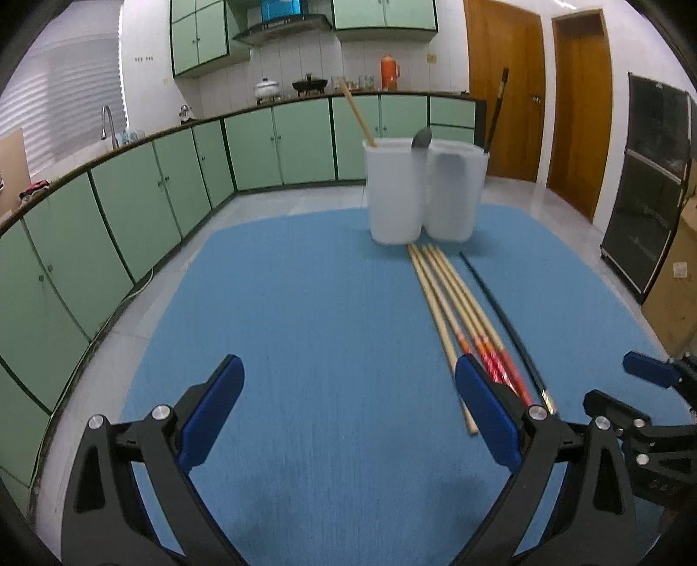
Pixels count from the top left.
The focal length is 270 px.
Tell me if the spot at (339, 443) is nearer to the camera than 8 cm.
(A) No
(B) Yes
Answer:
A
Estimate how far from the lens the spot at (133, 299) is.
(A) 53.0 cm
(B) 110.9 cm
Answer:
B
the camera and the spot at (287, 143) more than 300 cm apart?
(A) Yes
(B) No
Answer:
B
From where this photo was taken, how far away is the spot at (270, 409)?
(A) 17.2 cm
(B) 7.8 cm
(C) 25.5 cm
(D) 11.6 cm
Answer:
A
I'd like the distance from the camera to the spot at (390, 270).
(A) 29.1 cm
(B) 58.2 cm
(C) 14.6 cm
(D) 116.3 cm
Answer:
A
